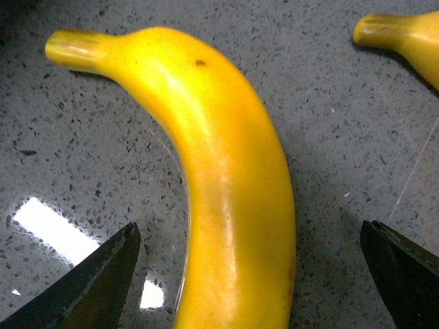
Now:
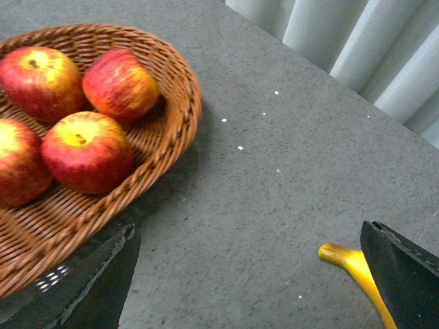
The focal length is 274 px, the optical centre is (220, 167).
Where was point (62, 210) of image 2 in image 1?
out of view
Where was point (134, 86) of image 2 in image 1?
out of view
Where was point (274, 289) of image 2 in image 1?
[289, 105]
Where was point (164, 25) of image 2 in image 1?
out of view
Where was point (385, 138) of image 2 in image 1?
out of view
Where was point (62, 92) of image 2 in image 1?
out of view
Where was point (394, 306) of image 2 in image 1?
on the gripper
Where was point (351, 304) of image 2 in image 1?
[412, 108]
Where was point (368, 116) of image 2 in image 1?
out of view
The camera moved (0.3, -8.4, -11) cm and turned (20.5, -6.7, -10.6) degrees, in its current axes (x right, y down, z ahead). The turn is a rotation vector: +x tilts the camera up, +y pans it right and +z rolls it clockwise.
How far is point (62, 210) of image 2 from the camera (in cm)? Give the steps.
In image 1: out of view, so can't triangulate
Depth ≈ 25.3 cm
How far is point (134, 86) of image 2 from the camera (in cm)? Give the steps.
In image 1: out of view, so can't triangulate
Depth ≈ 26.1 cm
